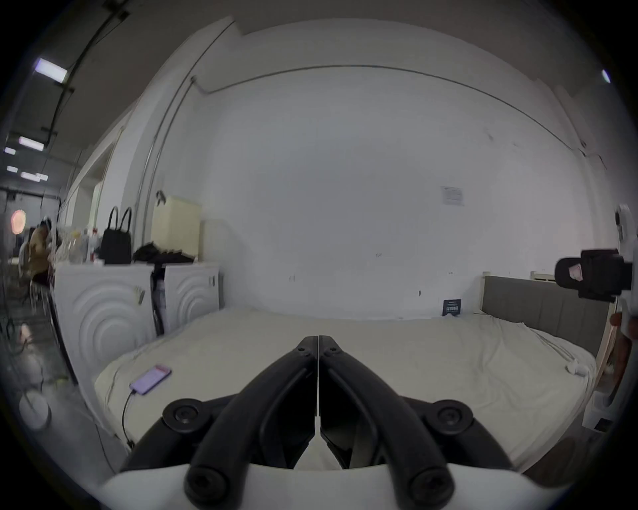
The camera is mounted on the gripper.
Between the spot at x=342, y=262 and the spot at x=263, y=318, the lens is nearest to the spot at x=263, y=318.
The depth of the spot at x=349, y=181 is 1.40 m.
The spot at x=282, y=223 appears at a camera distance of 1.46 m.
